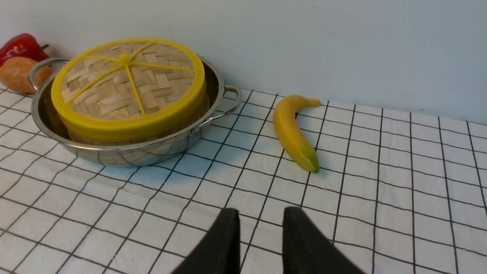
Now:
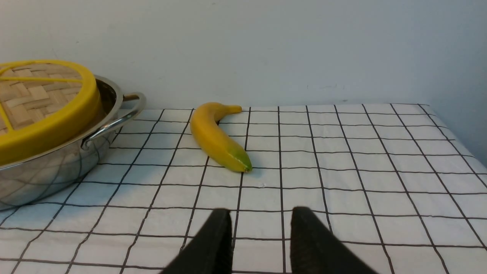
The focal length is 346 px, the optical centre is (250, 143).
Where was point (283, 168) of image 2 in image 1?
[346, 173]
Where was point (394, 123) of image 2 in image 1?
[463, 145]
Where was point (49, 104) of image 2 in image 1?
[170, 93]
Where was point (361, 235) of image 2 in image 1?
[398, 252]
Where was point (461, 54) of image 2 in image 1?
out of view
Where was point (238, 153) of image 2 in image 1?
[309, 155]
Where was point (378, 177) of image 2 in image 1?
[429, 200]
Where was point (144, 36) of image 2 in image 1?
[247, 28]
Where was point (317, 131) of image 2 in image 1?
[386, 140]
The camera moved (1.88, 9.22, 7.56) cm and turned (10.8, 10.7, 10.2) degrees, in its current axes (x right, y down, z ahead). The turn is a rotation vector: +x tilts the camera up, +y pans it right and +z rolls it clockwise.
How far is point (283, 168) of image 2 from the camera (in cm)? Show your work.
In image 1: (346, 173)
Lens distortion: small
With the camera's turn undone = (346, 173) rotated by (-10.8, -10.7, -10.2) degrees = (291, 226)
Parallax in y = 226 − 168 = 58 px
Pixels from centre = 226 − 143 = 83 px
Depth = (focal length × move down − pixels from centre × move ahead) / parallax = (346 × 9.22 − 83 × 7.56) / 58 = (3190.12 − 627.48) / 58 = 2562.64 / 58 = 44.2 cm
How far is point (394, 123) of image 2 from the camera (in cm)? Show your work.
In image 1: (463, 145)
Lens distortion: small
With the camera's turn undone = (463, 145) rotated by (-10.8, -10.7, -10.2) degrees = (387, 178)
Parallax in y = 178 − 123 = 55 px
Pixels from centre = 178 − 143 = 35 px
Depth = (focal length × move down − pixels from centre × move ahead) / parallax = (346 × 9.22 − 35 × 7.56) / 55 = (3190.12 − 264.6) / 55 = 2925.52 / 55 = 53.2 cm
